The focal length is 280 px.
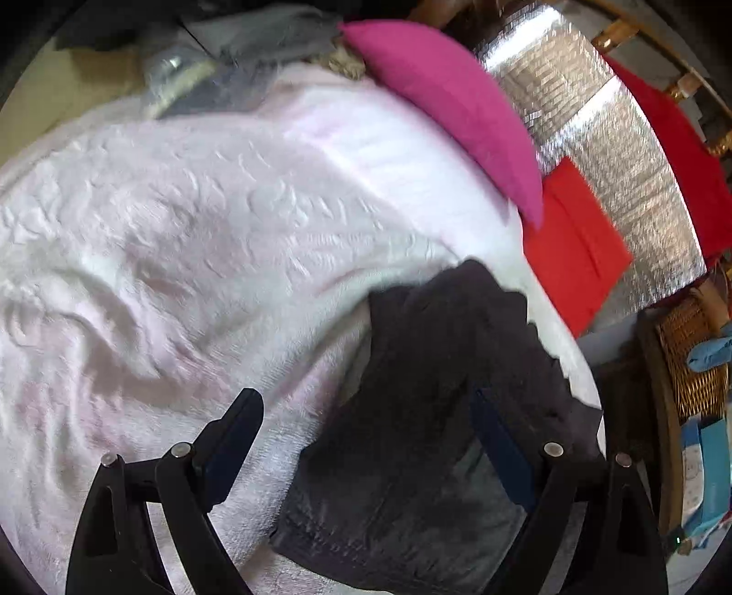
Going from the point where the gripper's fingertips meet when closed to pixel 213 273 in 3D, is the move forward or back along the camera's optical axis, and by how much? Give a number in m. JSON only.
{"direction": "forward", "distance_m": 0.029}

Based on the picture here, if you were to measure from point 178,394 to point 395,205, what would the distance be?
0.306 m

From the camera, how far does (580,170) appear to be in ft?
1.818

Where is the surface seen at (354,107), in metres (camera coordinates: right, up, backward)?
(-0.013, 0.277, -0.299)

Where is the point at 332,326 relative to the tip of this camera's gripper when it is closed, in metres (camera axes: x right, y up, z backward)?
(-0.021, 0.027, -0.054)

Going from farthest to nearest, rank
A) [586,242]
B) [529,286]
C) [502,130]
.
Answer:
1. [586,242]
2. [529,286]
3. [502,130]

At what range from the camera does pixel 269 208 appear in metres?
0.212

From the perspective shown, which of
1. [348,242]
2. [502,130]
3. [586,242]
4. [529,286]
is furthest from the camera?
[586,242]

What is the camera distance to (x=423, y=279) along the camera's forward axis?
0.906ft

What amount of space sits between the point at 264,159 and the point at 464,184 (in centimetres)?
25.8

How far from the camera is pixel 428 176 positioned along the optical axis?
12.87 inches

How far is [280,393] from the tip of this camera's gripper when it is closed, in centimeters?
4.8

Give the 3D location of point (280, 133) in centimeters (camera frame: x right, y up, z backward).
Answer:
(-10.6, 22.8, -28.7)

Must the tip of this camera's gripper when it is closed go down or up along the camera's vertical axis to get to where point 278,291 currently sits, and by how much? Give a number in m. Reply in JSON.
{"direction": "up", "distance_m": 0.050}

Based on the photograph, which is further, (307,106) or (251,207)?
(307,106)

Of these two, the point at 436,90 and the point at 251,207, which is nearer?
the point at 251,207

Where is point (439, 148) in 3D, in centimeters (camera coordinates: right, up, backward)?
(10.2, 22.6, -32.3)

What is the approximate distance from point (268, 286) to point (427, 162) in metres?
0.277

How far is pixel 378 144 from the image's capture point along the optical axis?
0.313 meters

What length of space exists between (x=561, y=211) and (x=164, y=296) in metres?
0.798

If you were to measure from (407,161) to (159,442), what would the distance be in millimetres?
375

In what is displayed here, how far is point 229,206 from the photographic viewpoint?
0.633ft

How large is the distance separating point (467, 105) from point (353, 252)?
0.256 meters

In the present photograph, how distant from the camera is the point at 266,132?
272 mm

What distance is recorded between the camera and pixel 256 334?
15.4 cm

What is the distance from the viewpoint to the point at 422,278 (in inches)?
10.82
